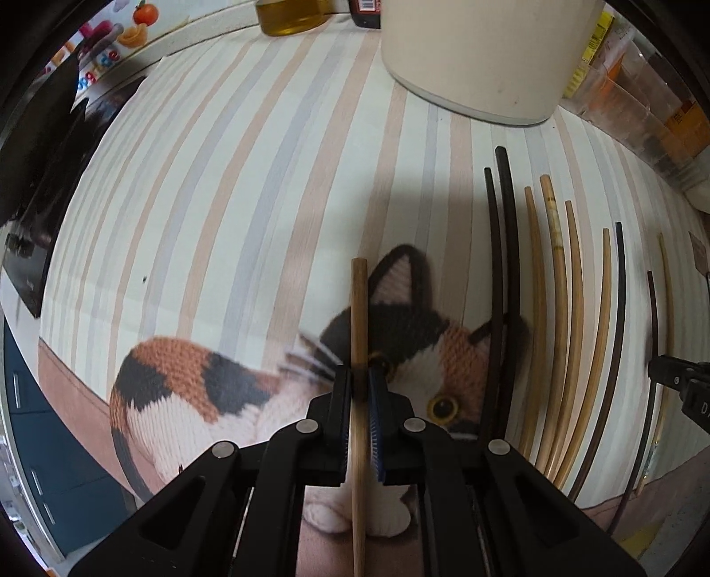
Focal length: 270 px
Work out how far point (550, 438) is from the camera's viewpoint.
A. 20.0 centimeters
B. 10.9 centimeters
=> B
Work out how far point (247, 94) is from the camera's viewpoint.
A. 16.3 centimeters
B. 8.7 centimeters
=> A
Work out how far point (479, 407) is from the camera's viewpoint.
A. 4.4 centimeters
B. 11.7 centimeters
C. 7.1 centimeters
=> B
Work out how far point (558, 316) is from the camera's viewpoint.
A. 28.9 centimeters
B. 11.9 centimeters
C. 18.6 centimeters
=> B
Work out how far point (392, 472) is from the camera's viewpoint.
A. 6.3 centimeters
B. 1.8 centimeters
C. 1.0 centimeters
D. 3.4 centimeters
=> A
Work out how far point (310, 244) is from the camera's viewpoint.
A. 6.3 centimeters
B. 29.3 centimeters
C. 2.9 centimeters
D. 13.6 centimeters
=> D
